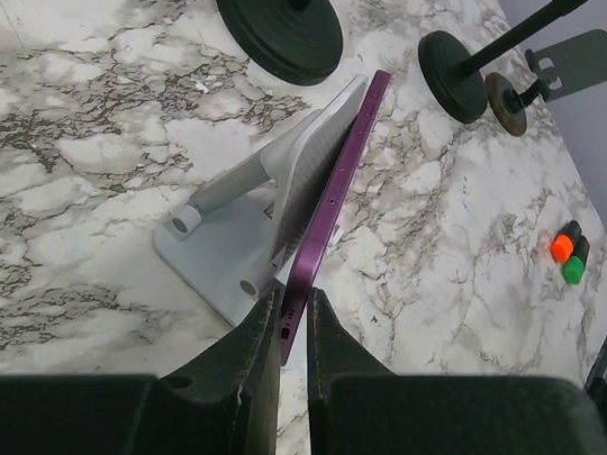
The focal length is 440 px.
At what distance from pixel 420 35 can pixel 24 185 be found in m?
0.45

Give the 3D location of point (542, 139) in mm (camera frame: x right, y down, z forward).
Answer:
(358, -131, 651)

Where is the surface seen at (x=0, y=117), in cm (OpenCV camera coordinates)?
(-13.9, -5.1, 20.7)

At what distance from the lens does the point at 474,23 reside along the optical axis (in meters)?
0.63

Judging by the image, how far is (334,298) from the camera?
29.5cm

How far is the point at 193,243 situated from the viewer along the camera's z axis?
24.0 cm

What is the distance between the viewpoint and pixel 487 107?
562 millimetres

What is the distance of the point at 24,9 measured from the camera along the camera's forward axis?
23.1cm

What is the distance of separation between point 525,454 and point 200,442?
35mm

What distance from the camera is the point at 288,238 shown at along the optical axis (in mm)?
189

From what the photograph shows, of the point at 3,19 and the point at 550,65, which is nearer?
the point at 3,19

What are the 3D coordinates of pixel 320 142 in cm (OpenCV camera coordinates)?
(0.6, -3.1, 16.2)

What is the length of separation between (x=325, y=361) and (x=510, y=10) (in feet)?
2.76

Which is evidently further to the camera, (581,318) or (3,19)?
(581,318)

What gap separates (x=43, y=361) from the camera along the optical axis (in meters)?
0.18

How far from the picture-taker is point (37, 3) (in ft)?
0.78

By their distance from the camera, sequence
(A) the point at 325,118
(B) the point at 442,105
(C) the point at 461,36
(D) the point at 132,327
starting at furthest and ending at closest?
(C) the point at 461,36, (B) the point at 442,105, (D) the point at 132,327, (A) the point at 325,118

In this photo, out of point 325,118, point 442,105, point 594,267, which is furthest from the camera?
point 594,267

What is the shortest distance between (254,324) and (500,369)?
35.8cm

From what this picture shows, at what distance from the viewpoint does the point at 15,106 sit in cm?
21.2

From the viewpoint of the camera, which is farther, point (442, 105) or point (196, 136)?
point (442, 105)

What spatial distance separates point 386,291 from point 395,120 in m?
0.17

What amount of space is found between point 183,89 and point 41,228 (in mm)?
122
